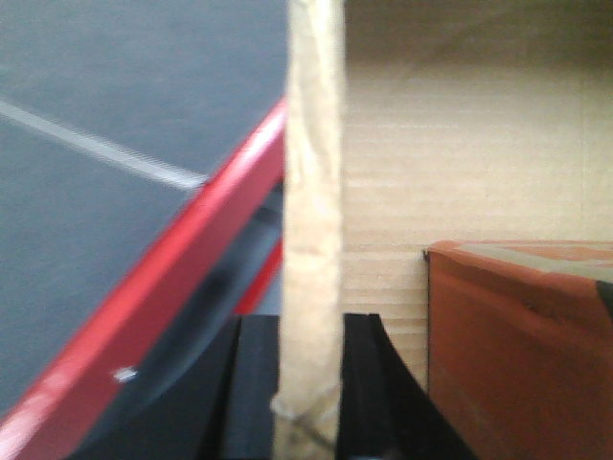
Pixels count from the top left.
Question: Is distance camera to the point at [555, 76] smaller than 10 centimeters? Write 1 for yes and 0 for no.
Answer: 0

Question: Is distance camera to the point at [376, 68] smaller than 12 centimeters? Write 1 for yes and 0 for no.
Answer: 0

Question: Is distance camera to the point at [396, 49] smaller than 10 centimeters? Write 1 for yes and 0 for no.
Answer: 0

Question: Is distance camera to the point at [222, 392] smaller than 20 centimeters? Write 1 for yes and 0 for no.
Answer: 1

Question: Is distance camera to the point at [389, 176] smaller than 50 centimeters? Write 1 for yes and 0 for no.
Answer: 1

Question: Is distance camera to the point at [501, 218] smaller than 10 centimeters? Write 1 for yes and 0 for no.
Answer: 0

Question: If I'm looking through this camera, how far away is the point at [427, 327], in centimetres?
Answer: The point at [427, 327] sits about 24.4 centimeters away.

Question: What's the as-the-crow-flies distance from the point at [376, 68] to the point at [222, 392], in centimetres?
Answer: 20.7 centimeters or so.

